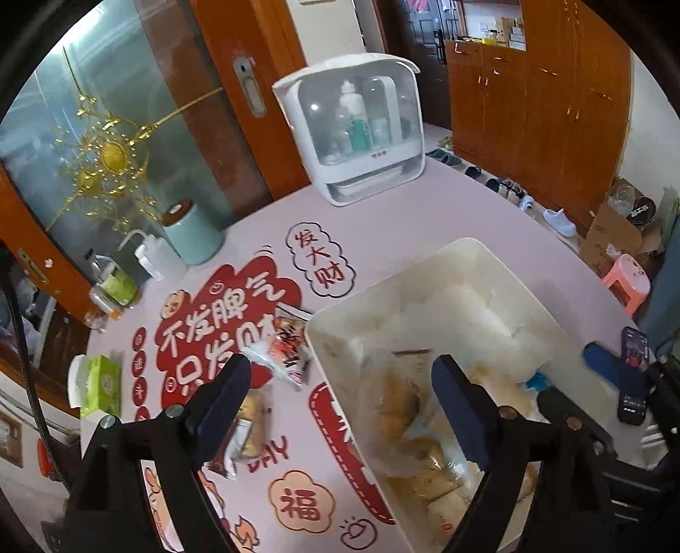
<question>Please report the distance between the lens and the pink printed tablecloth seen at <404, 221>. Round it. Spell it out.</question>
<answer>forty-eight centimetres</answer>
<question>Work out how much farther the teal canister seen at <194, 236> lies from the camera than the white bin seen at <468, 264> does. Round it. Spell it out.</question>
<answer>seventeen centimetres</answer>
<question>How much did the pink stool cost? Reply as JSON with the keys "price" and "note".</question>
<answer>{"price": null, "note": "The photo doesn't show what the stool cost, so I can't tell."}</answer>
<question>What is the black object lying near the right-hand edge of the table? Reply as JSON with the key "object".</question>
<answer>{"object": "remote control"}</answer>
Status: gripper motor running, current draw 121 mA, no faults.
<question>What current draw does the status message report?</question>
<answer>The status message reports a current draw of 121 mA.</answer>
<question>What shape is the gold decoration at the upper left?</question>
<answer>A sunburst with a round centre</answer>
